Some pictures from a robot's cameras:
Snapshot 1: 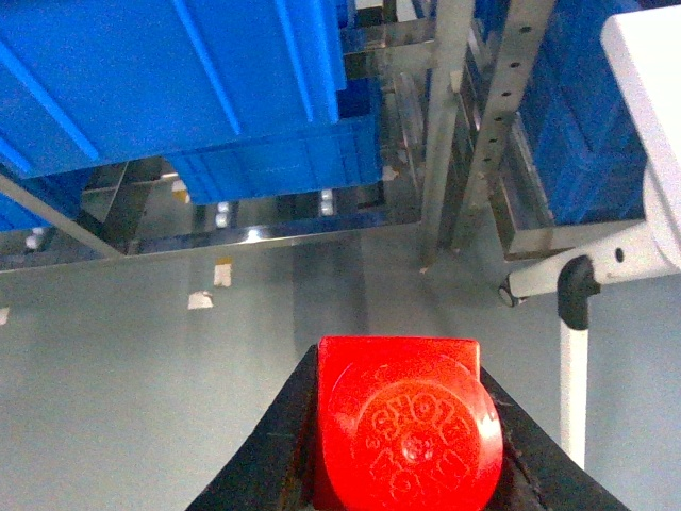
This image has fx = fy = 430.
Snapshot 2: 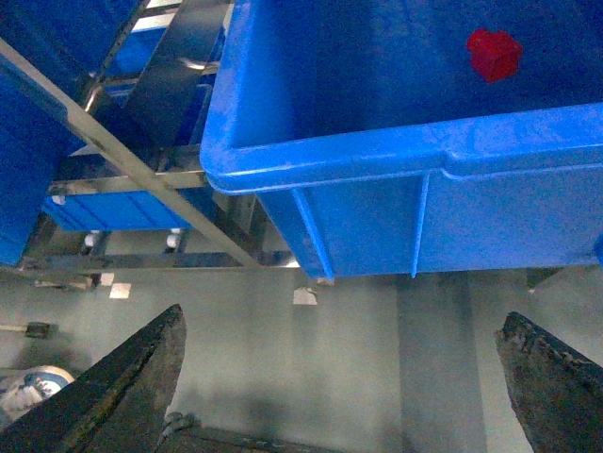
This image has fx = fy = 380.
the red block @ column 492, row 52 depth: 0.386 meters
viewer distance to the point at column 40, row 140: 0.447 meters
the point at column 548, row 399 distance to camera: 0.081 meters
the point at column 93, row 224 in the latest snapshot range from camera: 0.911 meters
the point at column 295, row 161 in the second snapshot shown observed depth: 0.171 meters
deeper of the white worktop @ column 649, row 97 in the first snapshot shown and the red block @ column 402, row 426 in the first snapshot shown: the white worktop
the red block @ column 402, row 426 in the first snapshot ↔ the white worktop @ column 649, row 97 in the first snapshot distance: 0.385 meters
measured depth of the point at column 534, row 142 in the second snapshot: 0.148 meters
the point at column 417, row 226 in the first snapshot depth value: 0.845 meters
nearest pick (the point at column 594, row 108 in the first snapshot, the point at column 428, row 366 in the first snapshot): the point at column 428, row 366 in the first snapshot
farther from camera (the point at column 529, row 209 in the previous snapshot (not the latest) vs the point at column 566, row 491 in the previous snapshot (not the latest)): the point at column 529, row 209 in the previous snapshot (not the latest)
